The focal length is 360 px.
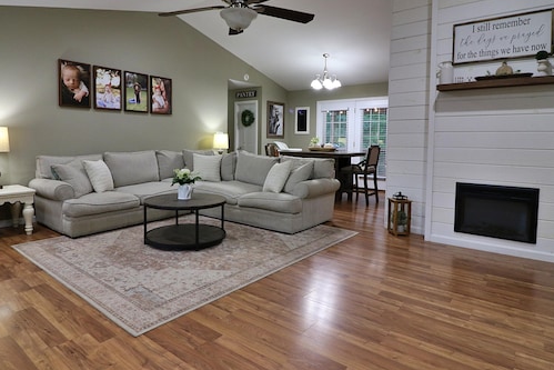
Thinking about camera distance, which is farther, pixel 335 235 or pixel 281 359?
pixel 335 235

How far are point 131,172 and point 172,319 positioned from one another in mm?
3268

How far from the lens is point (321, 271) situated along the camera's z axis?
10.4 ft

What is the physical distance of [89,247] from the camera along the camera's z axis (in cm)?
354

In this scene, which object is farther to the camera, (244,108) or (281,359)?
(244,108)

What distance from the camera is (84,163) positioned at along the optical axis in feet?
14.5

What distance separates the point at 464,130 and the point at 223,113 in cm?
465

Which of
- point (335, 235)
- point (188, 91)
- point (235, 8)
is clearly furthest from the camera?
point (188, 91)

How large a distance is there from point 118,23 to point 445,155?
16.2 ft

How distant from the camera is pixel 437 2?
13.0 feet

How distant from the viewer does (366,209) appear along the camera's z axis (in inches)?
238

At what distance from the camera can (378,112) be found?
8281 millimetres

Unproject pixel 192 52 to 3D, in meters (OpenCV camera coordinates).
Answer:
(-1.60, -2.50, 6.48)

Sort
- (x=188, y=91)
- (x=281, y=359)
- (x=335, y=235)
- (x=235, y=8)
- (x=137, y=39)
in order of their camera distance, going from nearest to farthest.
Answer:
(x=281, y=359) < (x=235, y=8) < (x=335, y=235) < (x=137, y=39) < (x=188, y=91)

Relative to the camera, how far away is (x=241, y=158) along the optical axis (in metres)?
5.62

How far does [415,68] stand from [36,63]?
15.8 feet

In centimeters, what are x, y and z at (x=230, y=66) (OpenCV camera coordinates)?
(-100, -253, 737)

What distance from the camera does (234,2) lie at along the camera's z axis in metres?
2.84

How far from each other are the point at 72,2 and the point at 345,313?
15.1 feet

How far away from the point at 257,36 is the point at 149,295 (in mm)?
5456

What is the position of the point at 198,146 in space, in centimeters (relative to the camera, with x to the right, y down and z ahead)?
(-156, -77, 685)

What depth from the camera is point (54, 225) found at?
4051 mm
